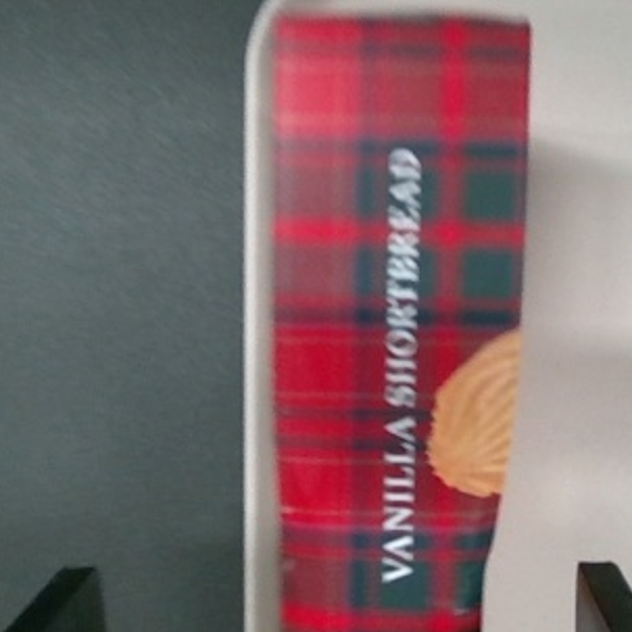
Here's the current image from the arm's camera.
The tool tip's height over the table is 2.9 inches.
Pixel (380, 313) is 4.2 inches above the table.
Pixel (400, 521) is 4.2 inches above the table.
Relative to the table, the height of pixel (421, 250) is 4.2 inches.
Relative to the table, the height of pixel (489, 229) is 4.2 inches.
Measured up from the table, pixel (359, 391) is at 4.2 inches.
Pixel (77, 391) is 0.0 inches above the table.
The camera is 9.2 inches above the table.
